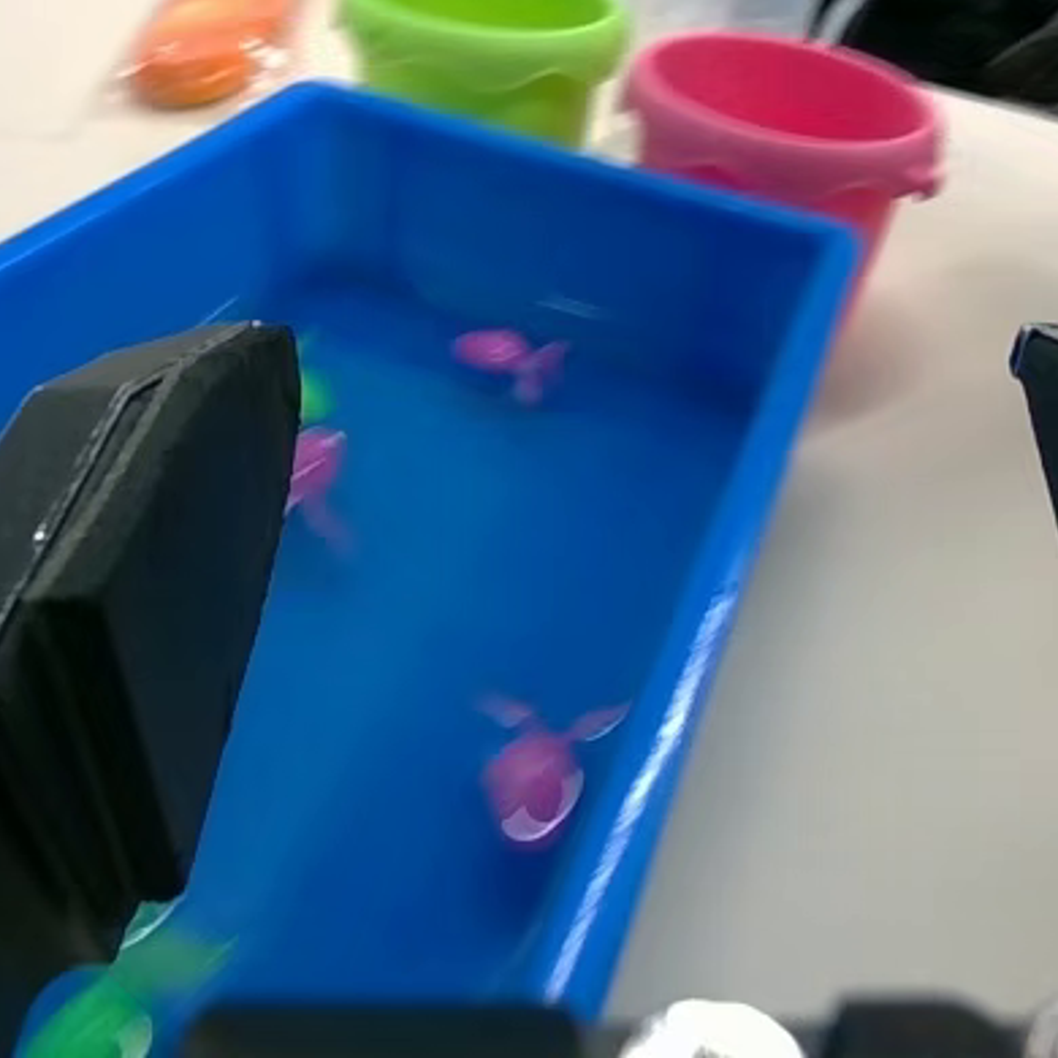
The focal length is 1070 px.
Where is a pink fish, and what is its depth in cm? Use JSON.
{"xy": [486, 351], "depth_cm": 35.9}
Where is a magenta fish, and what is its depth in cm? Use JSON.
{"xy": [318, 462], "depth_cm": 30.3}
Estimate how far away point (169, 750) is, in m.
0.067
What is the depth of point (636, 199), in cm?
33.3
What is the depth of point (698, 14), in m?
0.509
